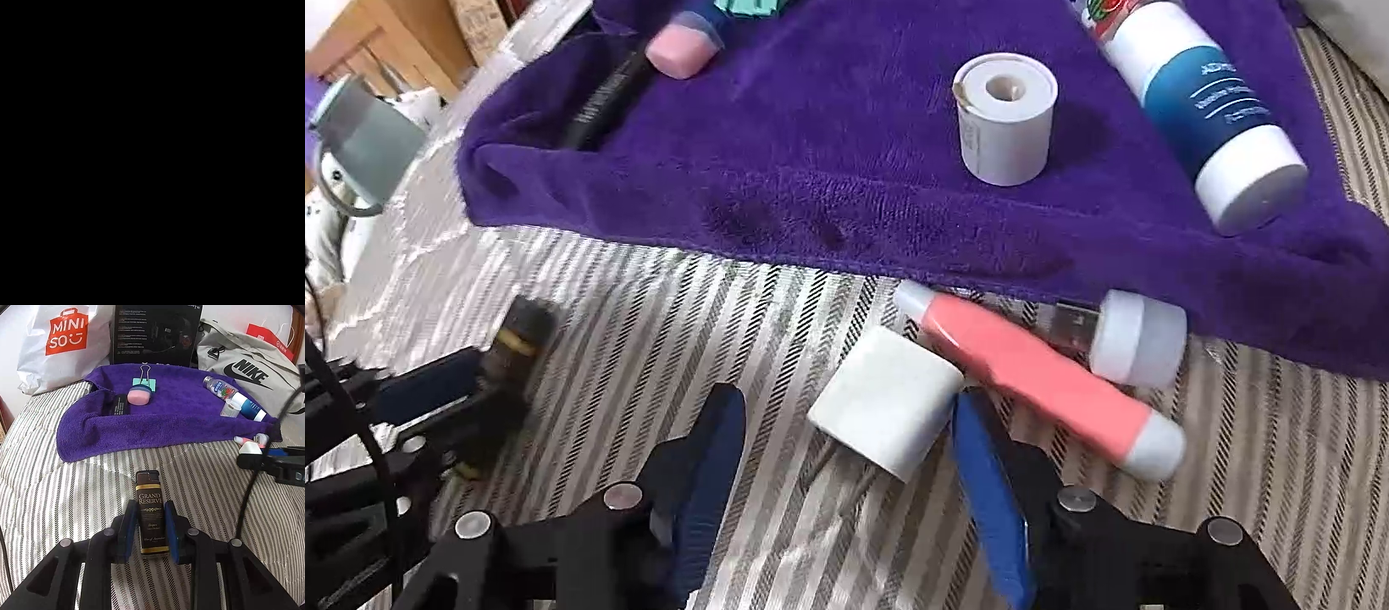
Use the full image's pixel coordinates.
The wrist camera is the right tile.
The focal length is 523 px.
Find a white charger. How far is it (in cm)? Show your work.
Pixel: (889, 414)
Edge pixels: (856, 452), (922, 345)
Span in the image = √((922 − 856)² + (452 − 345)²) = 126 px
Real span ≈ 2.8 cm
Depth = focal length × real span ÷ span in the image = 523 × 2.8 ÷ 126 = 11.6 cm
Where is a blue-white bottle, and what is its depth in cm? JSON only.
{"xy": [1189, 83], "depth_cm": 12.3}
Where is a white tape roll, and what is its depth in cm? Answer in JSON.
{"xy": [1005, 117], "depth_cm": 13.3}
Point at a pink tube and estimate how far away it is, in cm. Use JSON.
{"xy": [1040, 379], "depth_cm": 11.8}
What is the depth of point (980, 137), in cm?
14.3
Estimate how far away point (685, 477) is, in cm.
8.1
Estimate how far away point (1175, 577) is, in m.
0.058
